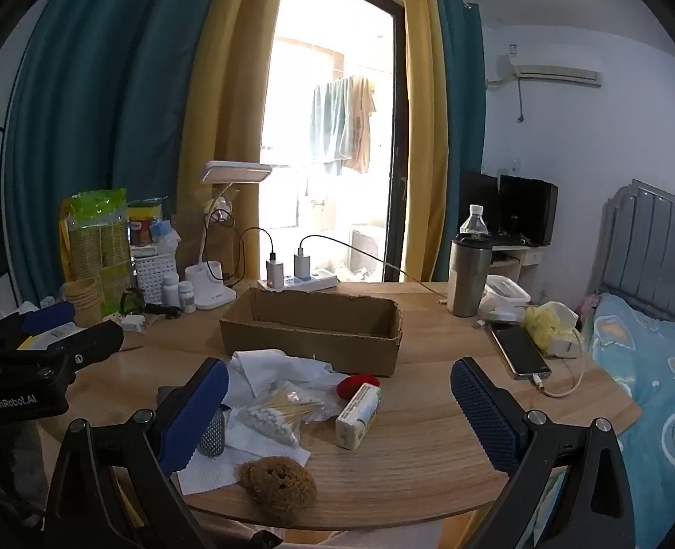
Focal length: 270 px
dist the spot at pixel (506,309) to the spot at pixel (365,232) (centimeters) = 152.0
proximity winner the spot at pixel (474,249) vs the spot at pixel (237,61) = spot at pixel (474,249)
farther from lens, the spot at pixel (365,232) or the spot at pixel (332,466) = spot at pixel (365,232)
